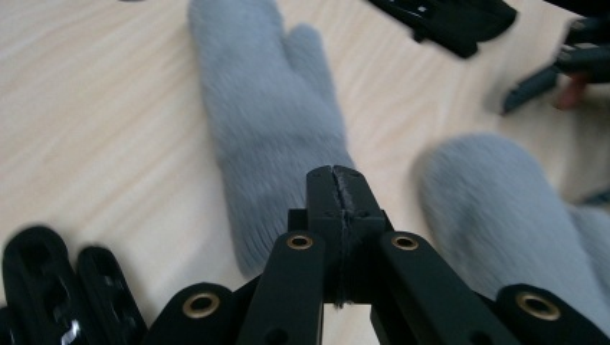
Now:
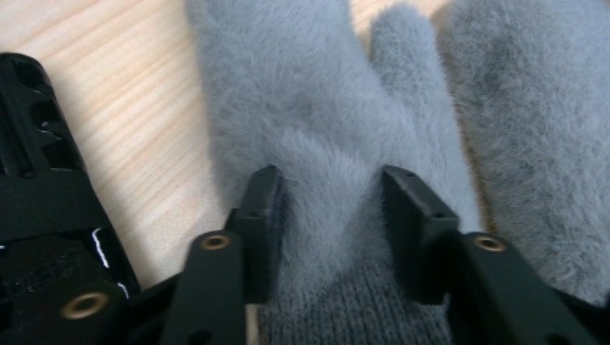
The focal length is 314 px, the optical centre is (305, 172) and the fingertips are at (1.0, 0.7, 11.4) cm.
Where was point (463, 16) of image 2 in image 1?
[437, 180]
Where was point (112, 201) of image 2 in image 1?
out of view
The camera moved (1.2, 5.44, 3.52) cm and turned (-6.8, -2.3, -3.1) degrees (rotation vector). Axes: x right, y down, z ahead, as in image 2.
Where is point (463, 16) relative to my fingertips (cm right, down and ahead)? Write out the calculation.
Same point in image 1: (437, 180)
Lens distortion: small
Without the rotation = (437, 180) rotated by (6.8, 2.3, 3.1) degrees = (453, 150)
Shift in y = 150 − 16 = 134 px
Pixels from centre = 150 − 172 = -22 px
Depth = (focal length × move down − pixels from centre × move ahead) ÷ shift = (314 × 5.44 − (-22) × 3.52) ÷ 134 = (1708.16 − (-77.44)) ÷ 134 = 1785.6 ÷ 134 = 13.3 cm
Right of the camera ≈ 6.8 cm
Down from the camera ≈ -6.7 cm
Offset = (right, down, depth) − fingertips = (6.8, -6.7, 13.3) − (1.0, 0.7, 11.4) = (5.8, -7.4, 1.9) cm
Would the fingertips close on that exact spot? no
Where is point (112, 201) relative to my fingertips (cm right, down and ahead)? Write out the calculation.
Same point in image 1: out of view, so can't triangulate
Estimated depth ≈ 12.0 cm
Right of the camera = (x − centre x) × depth ÷ focal length = (112 − 305) × 12.0 ÷ 314 = -7.4 cm
Down from the camera = (y − centre y) × depth ÷ focal length = (201 − 172) × 12.0 ÷ 314 = 1.1 cm
Offset = (right, down, depth) − fingertips = (-7.4, 1.1, 12.0) − (1.0, 0.7, 11.4) = (-8.4, 0.4, 0.6) cm
Would the fingertips close on that exact spot? no
